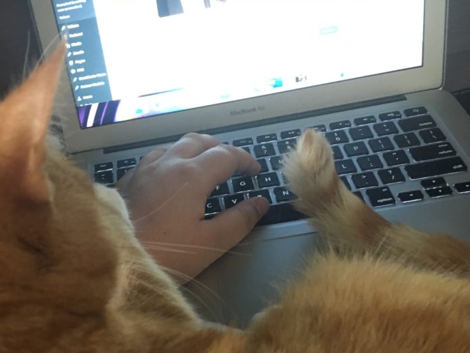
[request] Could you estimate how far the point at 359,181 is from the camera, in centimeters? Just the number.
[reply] 60.6
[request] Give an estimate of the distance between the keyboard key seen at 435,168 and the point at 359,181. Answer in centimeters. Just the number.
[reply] 5.4
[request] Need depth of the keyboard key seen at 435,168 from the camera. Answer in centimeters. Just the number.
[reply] 59.0
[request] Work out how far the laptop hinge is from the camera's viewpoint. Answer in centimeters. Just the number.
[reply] 66.6
